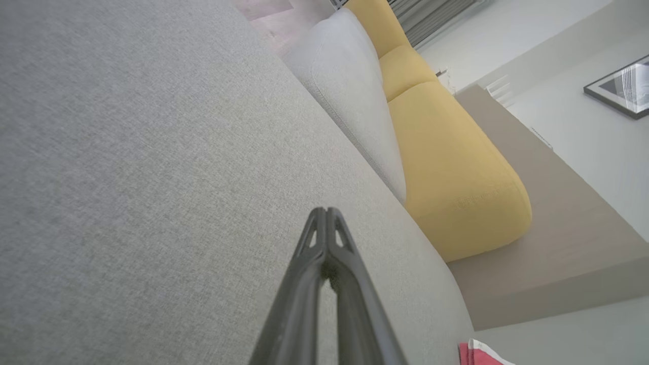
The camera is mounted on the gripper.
**Question:** camera to the spot at pixel (94, 39) distance pls
Use a full sentence.
**Answer:** The depth of the spot at pixel (94, 39) is 162mm.

**Question:** Looking at this photo, what's the depth of the spot at pixel (419, 59)? Use a full sentence.
**Answer:** The range from the camera to the spot at pixel (419, 59) is 2008mm.

**Question:** From the camera, how far is the spot at pixel (527, 29)? Use a full sentence.
**Answer:** From the lens, the spot at pixel (527, 29) is about 1834mm away.

